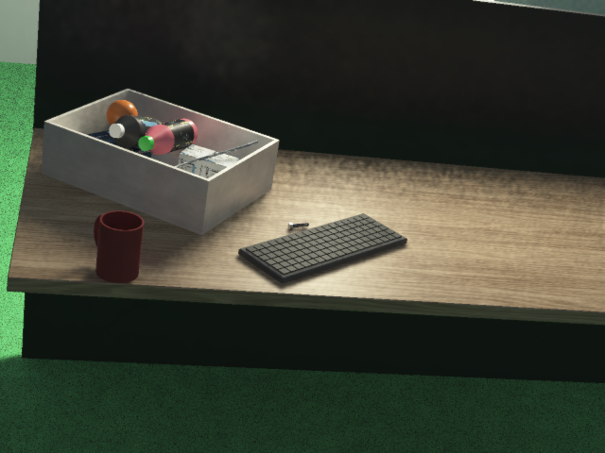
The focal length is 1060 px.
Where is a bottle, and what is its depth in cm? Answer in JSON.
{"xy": [169, 137], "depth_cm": 219.0}
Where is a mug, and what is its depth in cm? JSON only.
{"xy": [118, 245], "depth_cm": 186.3}
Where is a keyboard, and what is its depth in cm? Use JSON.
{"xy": [321, 247], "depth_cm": 211.2}
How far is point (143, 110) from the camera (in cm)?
243.7
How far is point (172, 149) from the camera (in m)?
2.219
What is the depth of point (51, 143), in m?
2.207
